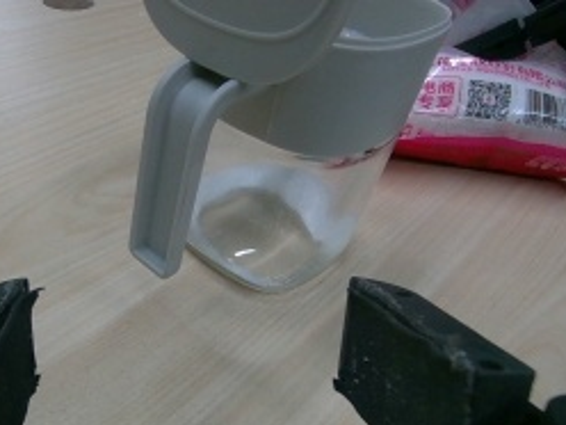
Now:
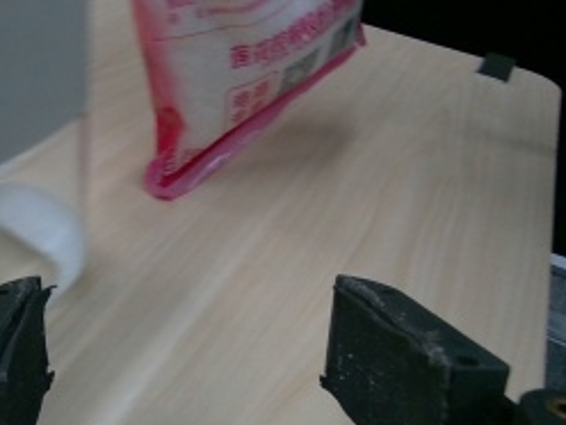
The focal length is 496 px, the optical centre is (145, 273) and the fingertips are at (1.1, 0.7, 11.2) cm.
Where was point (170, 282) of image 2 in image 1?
[410, 261]
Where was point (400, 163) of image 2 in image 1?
out of view
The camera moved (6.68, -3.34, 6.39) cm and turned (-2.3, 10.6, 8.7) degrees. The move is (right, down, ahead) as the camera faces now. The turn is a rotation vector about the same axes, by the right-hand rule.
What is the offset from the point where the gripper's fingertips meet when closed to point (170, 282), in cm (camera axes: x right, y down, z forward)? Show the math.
Same point in image 1: (410, 261)
Lens distortion: small
With the camera's turn undone = (410, 261) rotated by (2.3, -10.6, -8.7) degrees = (297, 212)
Parallax in x = 297 - 170 = 127 px
Pixels from centre = 297 - 145 = 152 px
Depth = (focal length * move right - pixels from centre * move ahead) / parallax = (496 * 6.68 - 152 * 6.39) / 127 = (3313.28 - 971.28) / 127 = 2342 / 127 = 18.4 cm
Right of the camera = (x - centre x) * depth / focal length = (170 - 145) * 18.4 / 496 = 0.9 cm
Down from the camera = (y - centre y) * depth / focal length = (282 - 273) * 18.4 / 496 = 0.3 cm
From the fingertips = (right, down, depth) - fingertips = (0.9, 0.3, 18.4) - (1.1, 0.7, 11.2) = (-0.2, -0.4, 7.2) cm
Would closing now pinch that exact spot? no
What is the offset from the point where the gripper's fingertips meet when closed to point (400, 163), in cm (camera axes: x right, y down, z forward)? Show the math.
Same point in image 1: out of view, so can't triangulate
Depth by eye ~ 26.0 cm
Right of the camera = (x - centre x) * depth / focal length = (400 - 145) * 26.0 / 496 = 13.4 cm
Down from the camera = (y - centre y) * depth / focal length = (163 - 273) * 26.0 / 496 = -5.8 cm
From the fingertips = (right, down, depth) - fingertips = (13.4, -5.8, 26.0) - (1.1, 0.7, 11.2) = (12.3, -6.5, 14.8) cm
Would closing now pinch that exact spot? no
